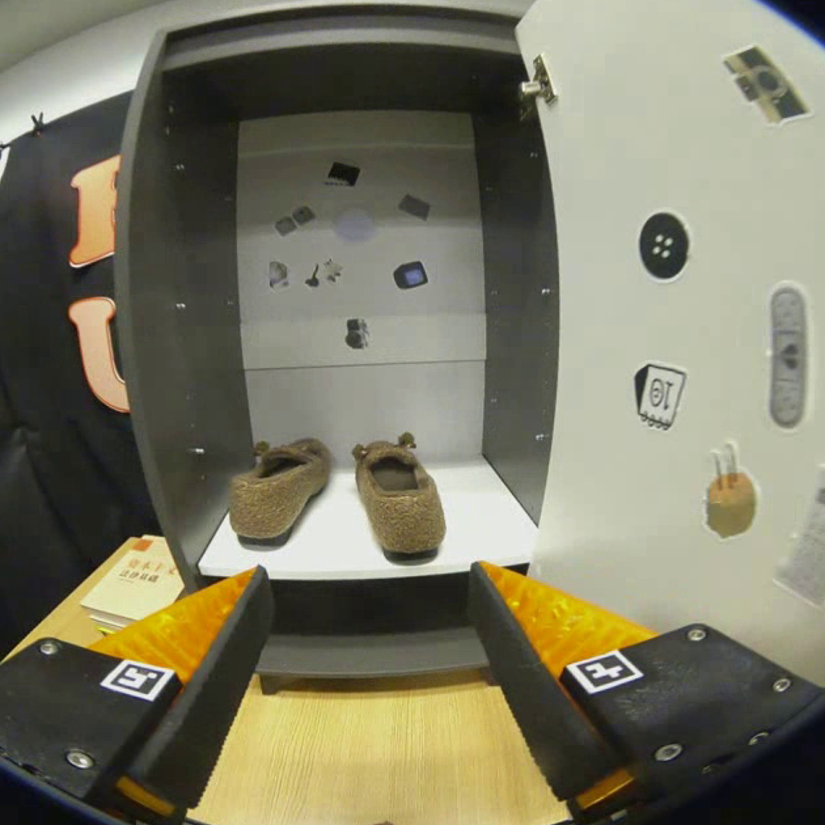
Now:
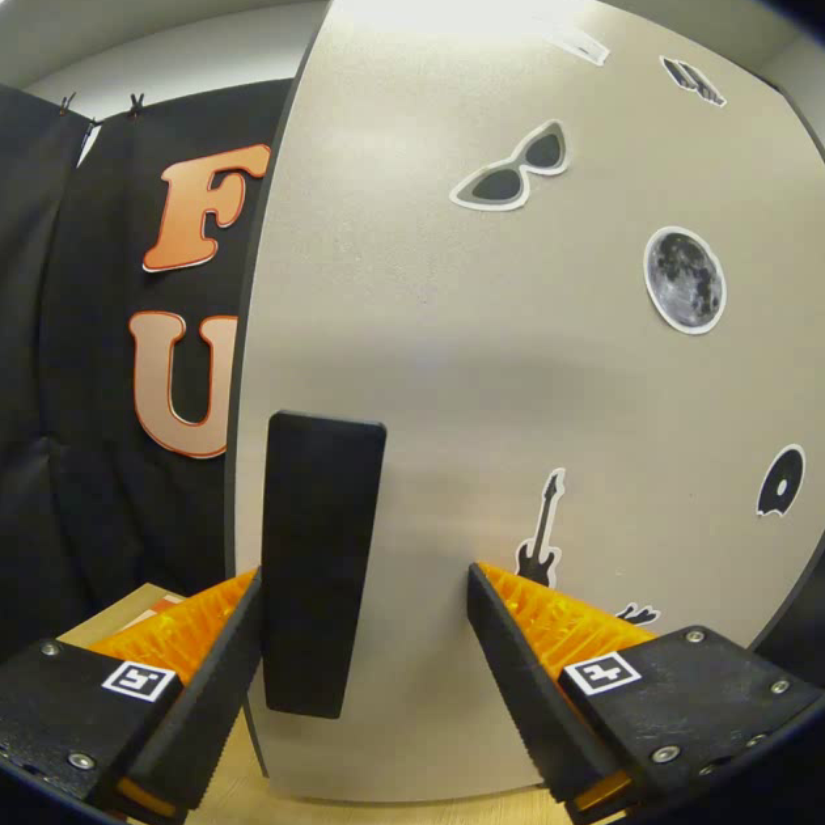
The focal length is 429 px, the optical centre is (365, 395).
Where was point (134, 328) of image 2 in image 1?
[73, 316]
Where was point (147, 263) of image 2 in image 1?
[73, 261]
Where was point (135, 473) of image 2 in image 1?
[102, 443]
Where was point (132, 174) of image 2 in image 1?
[45, 186]
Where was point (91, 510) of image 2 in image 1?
[72, 487]
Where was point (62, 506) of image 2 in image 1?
[47, 489]
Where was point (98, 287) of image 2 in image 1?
[36, 290]
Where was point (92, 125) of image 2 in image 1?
[1, 148]
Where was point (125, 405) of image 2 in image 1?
[80, 383]
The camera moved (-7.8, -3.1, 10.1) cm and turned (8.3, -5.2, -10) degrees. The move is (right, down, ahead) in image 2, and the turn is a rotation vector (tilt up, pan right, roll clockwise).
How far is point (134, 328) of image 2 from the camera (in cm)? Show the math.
Match in image 1: (73, 316)
Lens distortion: too large to triangulate
Depth ≈ 73.8 cm
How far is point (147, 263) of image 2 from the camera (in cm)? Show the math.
Match in image 1: (73, 261)
Lens distortion: too large to triangulate
Depth ≈ 73.1 cm
